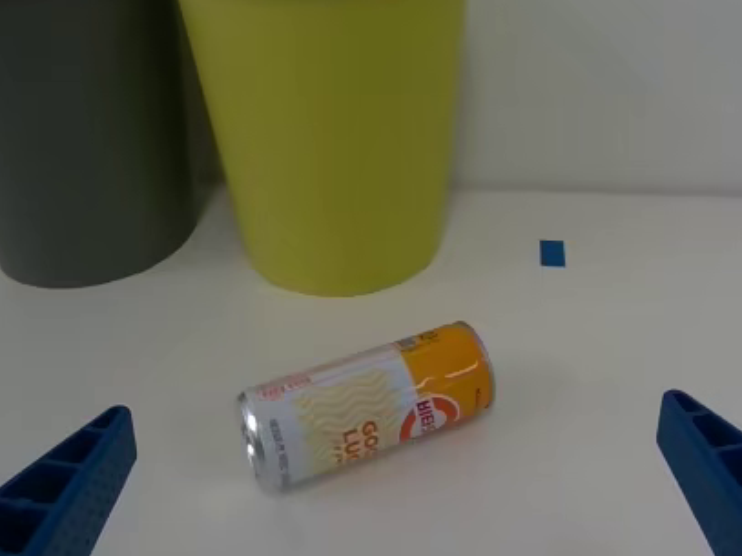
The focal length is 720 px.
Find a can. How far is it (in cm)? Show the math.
Location: (371, 403)
Endpoints: (245, 447), (489, 365)
Span in pixels = sqrt((489 - 245)^2 + (447 - 365)^2) = 257 px
True span: about 13.4 cm
Depth = focal length * true span / span in pixels = 720 * 13.4 / 257 = 37.5 cm
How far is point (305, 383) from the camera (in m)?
0.37
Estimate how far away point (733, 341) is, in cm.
46.6
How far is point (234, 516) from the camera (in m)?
0.36
